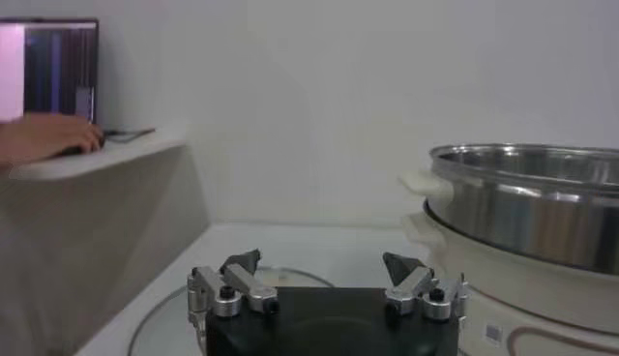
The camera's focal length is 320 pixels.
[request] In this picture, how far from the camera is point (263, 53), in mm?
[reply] Approximately 669 millimetres.
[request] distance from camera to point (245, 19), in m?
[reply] The depth is 0.655 metres.
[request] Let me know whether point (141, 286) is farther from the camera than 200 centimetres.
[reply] No.
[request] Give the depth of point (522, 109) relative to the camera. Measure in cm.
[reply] Depth: 63.3 centimetres.
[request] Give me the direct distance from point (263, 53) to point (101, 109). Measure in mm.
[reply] My estimate is 410 millimetres.
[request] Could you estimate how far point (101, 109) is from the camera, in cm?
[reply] 73.7 centimetres.
